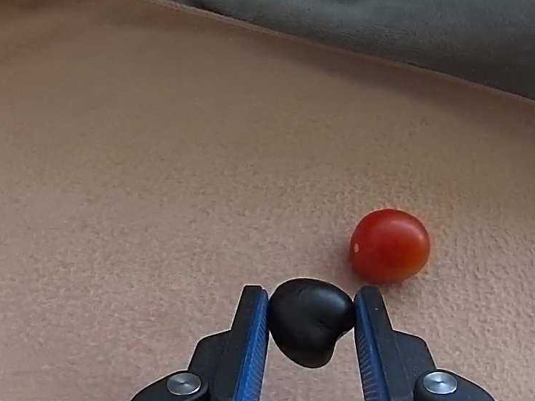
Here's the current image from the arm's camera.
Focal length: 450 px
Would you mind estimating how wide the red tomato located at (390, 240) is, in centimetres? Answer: Approximately 3.3 cm.
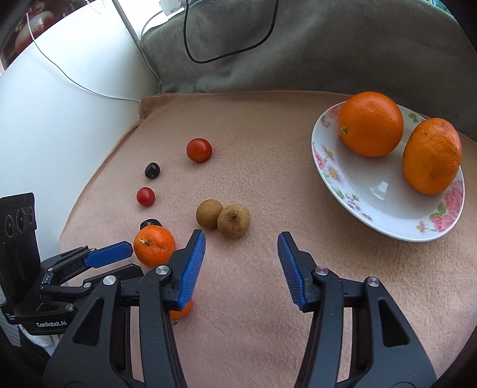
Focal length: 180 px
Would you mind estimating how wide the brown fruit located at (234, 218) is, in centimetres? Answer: Approximately 2.9 cm.
